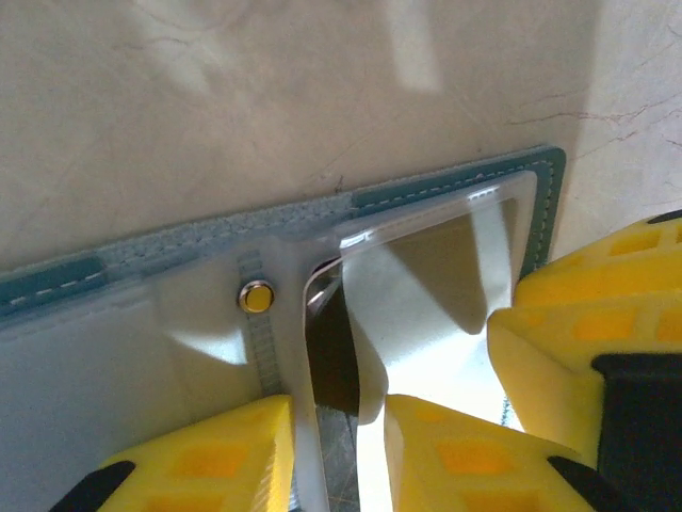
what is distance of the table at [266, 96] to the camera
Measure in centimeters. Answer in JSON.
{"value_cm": 6.5}

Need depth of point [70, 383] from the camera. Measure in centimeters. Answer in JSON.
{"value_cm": 6.6}

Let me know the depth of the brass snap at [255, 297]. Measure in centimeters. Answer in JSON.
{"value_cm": 7.3}

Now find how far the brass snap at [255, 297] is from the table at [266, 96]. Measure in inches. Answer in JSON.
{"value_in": 1.3}

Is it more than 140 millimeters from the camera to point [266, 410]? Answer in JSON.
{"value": false}

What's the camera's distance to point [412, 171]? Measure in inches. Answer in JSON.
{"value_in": 3.3}

